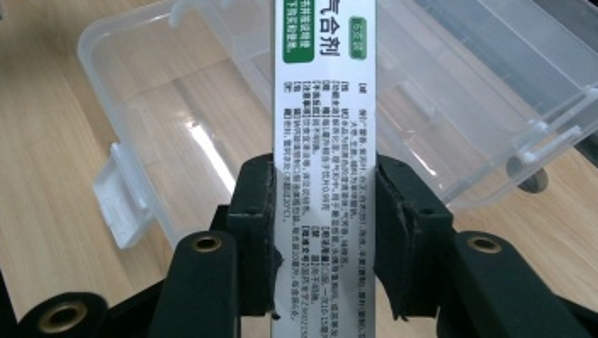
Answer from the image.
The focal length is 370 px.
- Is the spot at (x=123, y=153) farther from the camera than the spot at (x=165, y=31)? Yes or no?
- no
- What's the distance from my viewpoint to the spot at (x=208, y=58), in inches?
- 18.0 in
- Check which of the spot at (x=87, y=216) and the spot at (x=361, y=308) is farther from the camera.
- the spot at (x=87, y=216)
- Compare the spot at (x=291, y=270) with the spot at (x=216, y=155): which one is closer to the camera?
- the spot at (x=291, y=270)
